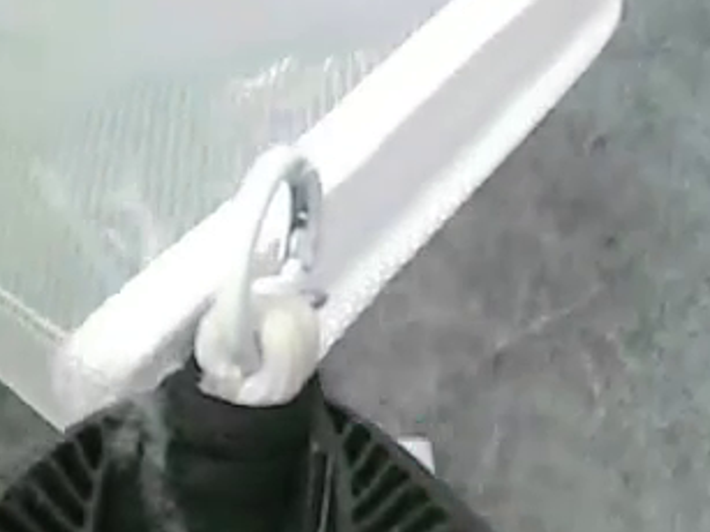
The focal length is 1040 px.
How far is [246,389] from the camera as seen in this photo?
0.12 meters

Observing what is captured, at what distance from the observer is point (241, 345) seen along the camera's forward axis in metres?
0.12

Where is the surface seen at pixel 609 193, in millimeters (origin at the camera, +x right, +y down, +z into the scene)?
(88, -25, 370)

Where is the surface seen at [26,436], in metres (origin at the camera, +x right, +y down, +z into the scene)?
(-0.083, 0.043, 0.260)

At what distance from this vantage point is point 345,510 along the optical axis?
11.1 centimetres

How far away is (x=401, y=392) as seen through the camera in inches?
11.53

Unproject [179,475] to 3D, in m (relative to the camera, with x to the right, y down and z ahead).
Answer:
(-0.020, 0.024, 0.120)

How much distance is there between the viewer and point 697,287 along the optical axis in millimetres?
361

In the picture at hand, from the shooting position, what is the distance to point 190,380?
0.404 feet

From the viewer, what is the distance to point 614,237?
36.1 cm

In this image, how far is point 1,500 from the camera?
0.11 meters

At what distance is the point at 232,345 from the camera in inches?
4.68
